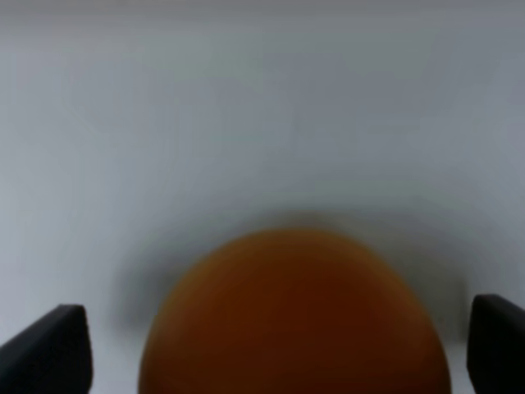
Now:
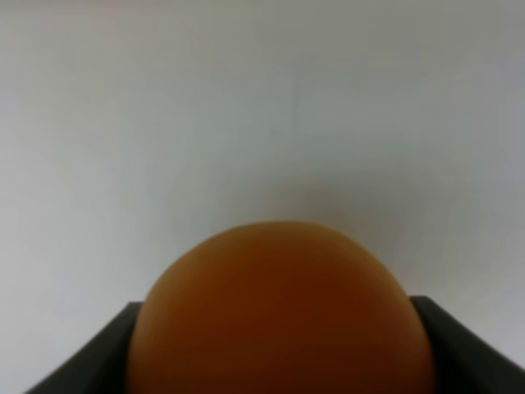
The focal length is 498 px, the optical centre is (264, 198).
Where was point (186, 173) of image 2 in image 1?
[177, 215]
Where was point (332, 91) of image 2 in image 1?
[344, 116]
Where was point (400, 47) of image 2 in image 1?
[422, 63]
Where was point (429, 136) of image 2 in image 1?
[459, 165]
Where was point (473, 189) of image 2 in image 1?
[513, 225]
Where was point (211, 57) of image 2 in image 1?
[202, 82]
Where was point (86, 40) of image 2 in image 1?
[57, 66]
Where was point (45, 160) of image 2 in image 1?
[13, 205]
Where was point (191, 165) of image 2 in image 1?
[182, 206]
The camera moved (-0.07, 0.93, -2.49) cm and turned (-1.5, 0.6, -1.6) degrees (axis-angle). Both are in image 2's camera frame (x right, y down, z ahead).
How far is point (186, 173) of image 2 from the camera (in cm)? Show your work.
Match in image 1: (177, 215)
Lens distortion: small
With the camera's turn undone = (177, 215) rotated by (1.5, -0.6, 1.6) degrees = (171, 199)
Disparity in y = 199 - 173 = 26 px
Pixels from centre = 199 - 198 = 1 px
Depth = (focal length × move down - pixels from centre × move ahead) / disparity = (498 × 0.93 - 1 × (-2.49)) / 26 = (463.14 - (-2.49)) / 26 = 465.63 / 26 = 17.9 cm
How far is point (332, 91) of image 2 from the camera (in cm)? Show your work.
Match in image 1: (344, 116)
Lens distortion: small
With the camera's turn undone = (344, 116) rotated by (1.5, -0.6, 1.6) degrees = (341, 105)
Disparity in y = 105 - 91 = 14 px
Pixels from centre = 105 - 198 = -93 px
Depth = (focal length × move down - pixels from centre × move ahead) / disparity = (498 × 0.93 - (-93) × (-2.49)) / 14 = (463.14 - 231.57) / 14 = 231.57 / 14 = 16.5 cm
